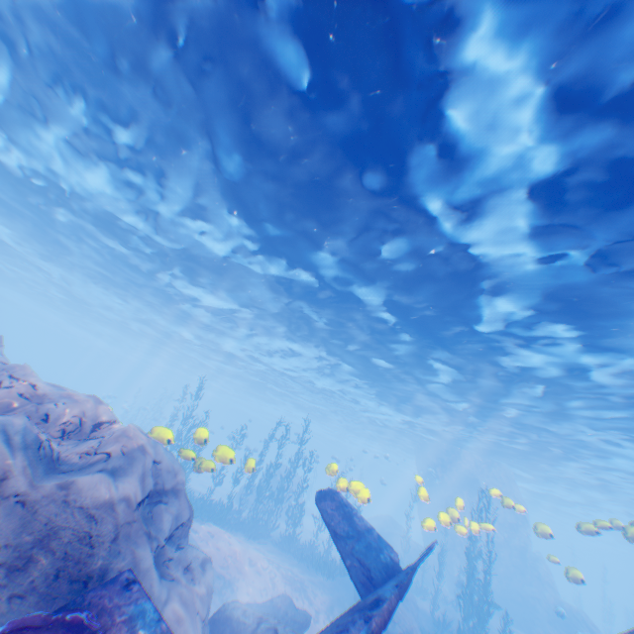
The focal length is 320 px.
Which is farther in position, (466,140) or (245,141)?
(245,141)

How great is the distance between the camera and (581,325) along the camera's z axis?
1184 cm

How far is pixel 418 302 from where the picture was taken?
1422 cm

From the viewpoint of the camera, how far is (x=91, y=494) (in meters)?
5.29

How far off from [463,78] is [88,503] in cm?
1071

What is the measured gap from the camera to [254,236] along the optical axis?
14242 millimetres

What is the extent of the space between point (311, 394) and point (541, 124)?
3425cm

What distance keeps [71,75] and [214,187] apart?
5204mm

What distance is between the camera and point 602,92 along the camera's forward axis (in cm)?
614

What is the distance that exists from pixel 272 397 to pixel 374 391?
25.1 meters

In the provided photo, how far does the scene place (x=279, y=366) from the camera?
104 ft

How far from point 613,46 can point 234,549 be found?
19676 mm

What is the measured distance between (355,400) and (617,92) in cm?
3009

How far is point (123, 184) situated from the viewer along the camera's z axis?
1435cm

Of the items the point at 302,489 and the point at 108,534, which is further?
the point at 302,489

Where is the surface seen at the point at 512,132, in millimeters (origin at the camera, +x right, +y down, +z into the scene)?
(4472, -4223, 7246)

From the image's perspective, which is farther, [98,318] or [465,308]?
[98,318]

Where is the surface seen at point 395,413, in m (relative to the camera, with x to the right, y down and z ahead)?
(7.92, 9.72, 31.89)

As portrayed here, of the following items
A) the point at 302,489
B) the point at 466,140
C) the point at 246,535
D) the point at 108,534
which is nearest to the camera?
the point at 108,534

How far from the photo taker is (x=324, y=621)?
559 inches

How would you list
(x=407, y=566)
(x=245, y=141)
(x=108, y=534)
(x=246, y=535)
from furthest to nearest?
1. (x=246, y=535)
2. (x=245, y=141)
3. (x=407, y=566)
4. (x=108, y=534)

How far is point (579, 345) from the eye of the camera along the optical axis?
12.9m

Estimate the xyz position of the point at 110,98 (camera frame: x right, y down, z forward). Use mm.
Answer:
(-6791, -7181, 10422)
